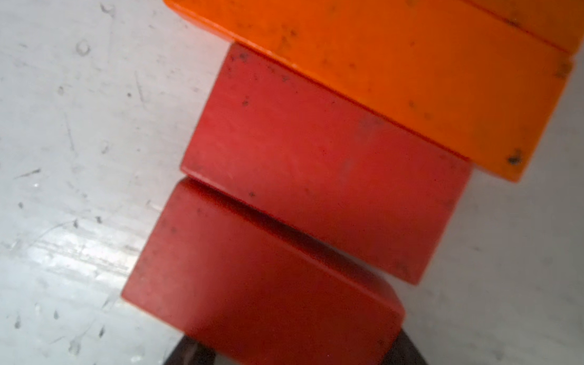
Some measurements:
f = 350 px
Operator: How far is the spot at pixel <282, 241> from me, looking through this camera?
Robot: 8.3 centimetres
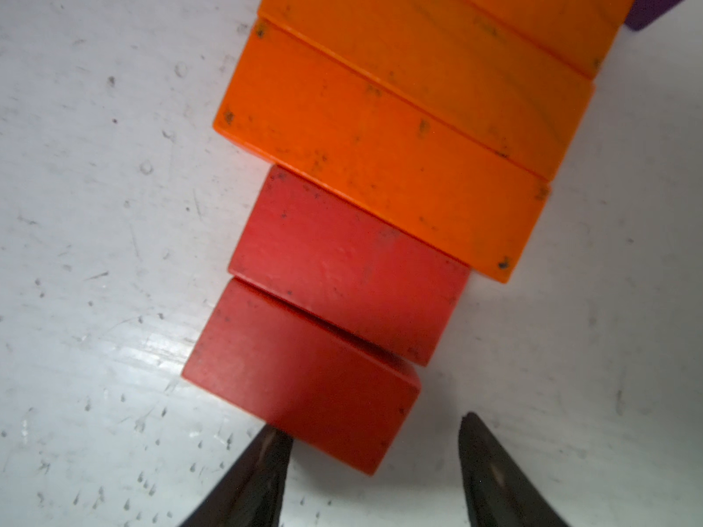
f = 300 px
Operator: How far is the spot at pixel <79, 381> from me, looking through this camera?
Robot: 10.0 centimetres
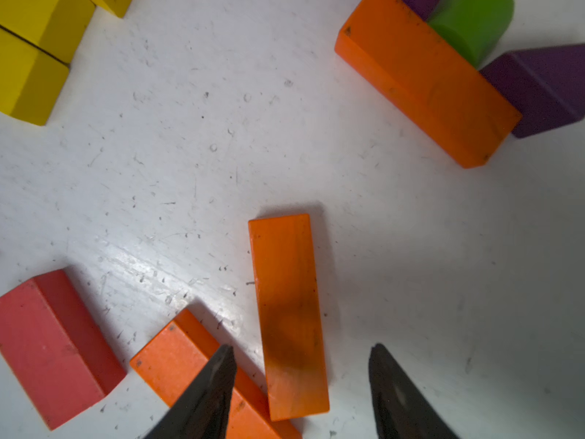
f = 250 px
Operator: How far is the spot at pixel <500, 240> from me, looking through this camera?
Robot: 12.8 centimetres
